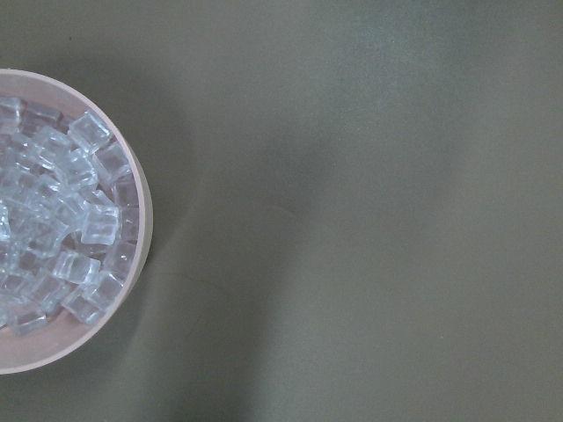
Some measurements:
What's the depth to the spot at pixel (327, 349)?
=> About 34.8 cm.
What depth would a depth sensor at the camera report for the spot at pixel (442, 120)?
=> About 35.3 cm.
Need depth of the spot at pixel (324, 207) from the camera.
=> About 35.3 cm.
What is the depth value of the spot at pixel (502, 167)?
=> About 35.0 cm.
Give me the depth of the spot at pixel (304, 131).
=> About 35.6 cm.
